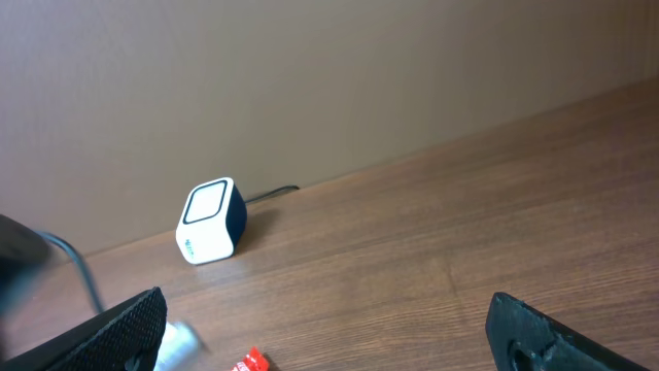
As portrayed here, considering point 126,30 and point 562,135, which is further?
point 126,30

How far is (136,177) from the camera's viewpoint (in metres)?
0.646

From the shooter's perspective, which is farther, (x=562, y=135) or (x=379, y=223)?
(x=562, y=135)

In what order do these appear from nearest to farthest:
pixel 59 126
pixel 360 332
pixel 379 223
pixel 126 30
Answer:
pixel 360 332 → pixel 379 223 → pixel 126 30 → pixel 59 126

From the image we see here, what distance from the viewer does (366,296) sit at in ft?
1.145

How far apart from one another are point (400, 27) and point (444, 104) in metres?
0.151

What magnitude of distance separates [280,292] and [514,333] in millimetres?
349

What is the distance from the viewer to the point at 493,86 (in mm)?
562

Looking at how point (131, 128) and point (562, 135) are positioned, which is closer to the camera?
point (562, 135)

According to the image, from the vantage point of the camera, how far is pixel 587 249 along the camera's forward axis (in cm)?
30.3

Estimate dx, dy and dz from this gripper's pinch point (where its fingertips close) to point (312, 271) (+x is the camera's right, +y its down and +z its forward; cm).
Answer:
(-1.7, 7.4, 32.2)

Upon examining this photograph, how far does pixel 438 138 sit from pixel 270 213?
33.2 centimetres

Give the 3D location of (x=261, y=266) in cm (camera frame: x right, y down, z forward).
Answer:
(-9.1, 11.4, 46.5)

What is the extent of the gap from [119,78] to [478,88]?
1.996ft

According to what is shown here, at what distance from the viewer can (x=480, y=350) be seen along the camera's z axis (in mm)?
257

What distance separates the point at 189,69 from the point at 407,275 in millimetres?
470

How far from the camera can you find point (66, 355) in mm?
60

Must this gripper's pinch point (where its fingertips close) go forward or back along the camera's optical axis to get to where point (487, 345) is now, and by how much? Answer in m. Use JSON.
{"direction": "forward", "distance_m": 0.164}

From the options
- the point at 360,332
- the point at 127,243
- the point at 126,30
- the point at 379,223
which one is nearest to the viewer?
the point at 360,332

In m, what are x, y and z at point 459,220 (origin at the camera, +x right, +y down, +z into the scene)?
(0.162, 0.043, 0.405)

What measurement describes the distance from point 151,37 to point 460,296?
1.882 ft

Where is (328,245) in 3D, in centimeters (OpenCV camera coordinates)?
(0.3, 8.3, 45.1)

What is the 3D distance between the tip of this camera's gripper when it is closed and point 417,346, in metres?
0.224

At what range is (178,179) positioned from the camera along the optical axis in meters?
0.648

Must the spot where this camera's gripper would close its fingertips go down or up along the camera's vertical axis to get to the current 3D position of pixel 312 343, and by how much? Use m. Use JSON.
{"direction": "down", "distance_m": 0.118}

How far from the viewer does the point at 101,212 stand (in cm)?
68.3

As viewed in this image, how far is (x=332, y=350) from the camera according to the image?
30.5 centimetres
